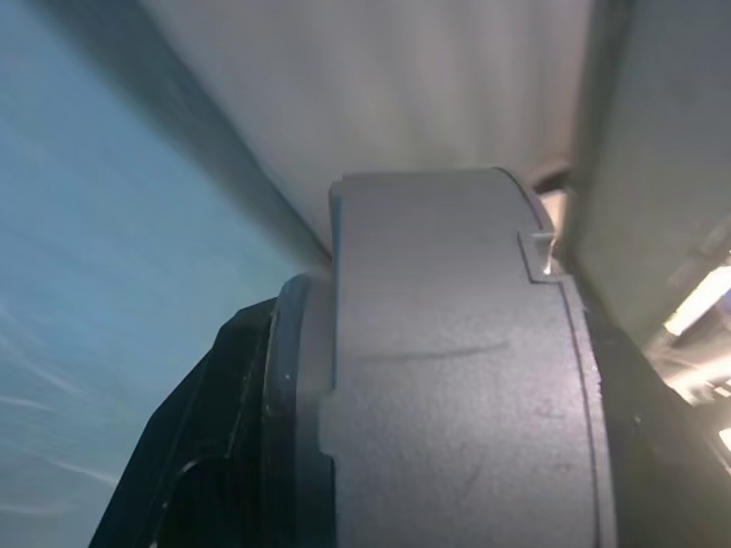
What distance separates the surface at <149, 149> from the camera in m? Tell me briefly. It's about 0.379 m away.
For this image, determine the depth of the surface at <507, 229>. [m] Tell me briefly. Depth: 0.073 m.
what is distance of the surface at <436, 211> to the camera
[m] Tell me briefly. The surface at <436, 211> sits about 0.076 m away.
